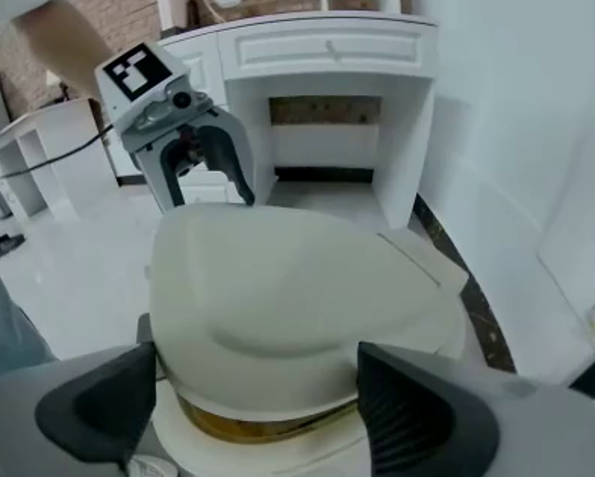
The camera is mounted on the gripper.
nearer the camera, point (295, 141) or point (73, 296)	point (73, 296)
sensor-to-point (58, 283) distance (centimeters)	69.0
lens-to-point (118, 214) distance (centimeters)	114.0
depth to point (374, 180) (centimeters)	130.7
